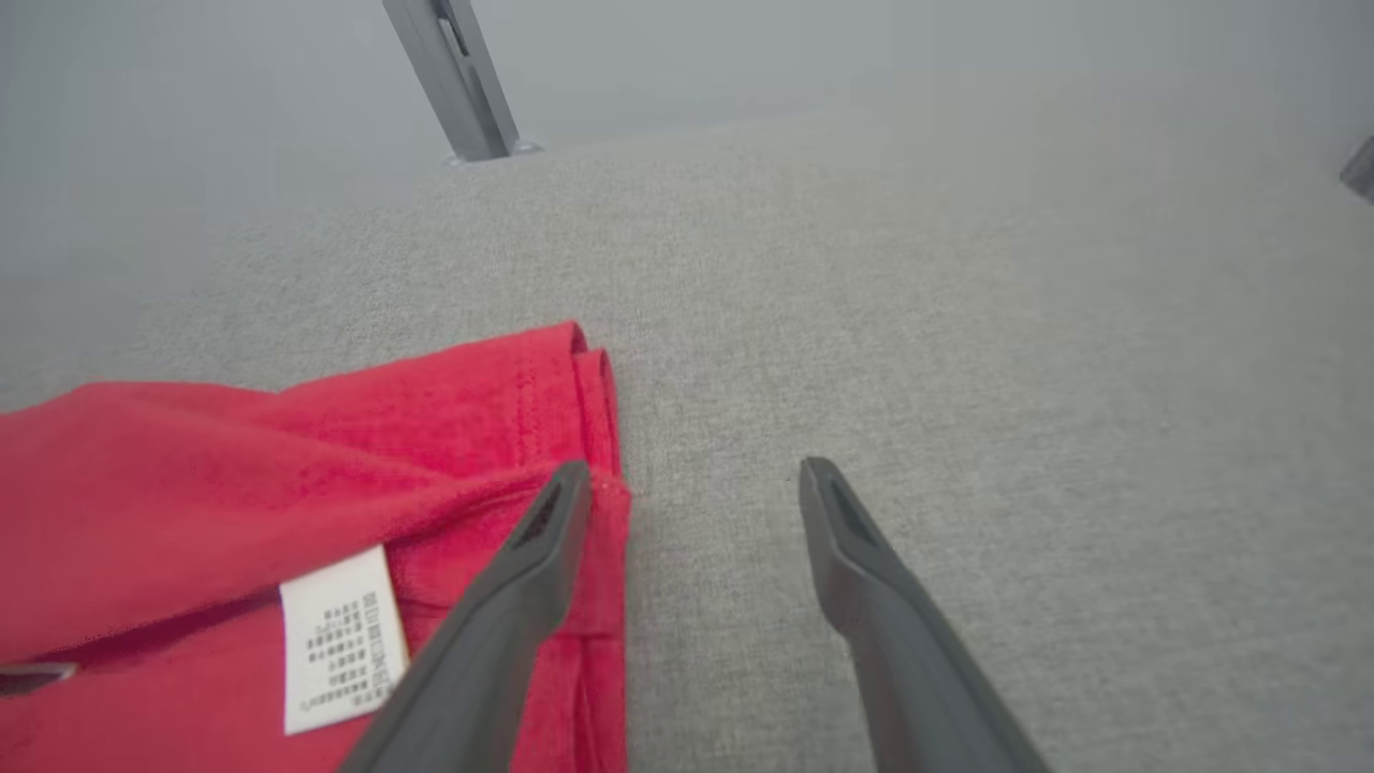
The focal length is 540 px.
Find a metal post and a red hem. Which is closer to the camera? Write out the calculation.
Metal post: at (451, 74), depth ≈ 51.4 cm
Red hem: at (269, 461), depth ≈ 12.5 cm
Compare the depths: 12.5 < 51.4
Closer to the camera: red hem
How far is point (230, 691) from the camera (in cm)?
10.0
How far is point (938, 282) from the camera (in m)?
0.178
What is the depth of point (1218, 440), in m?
0.133
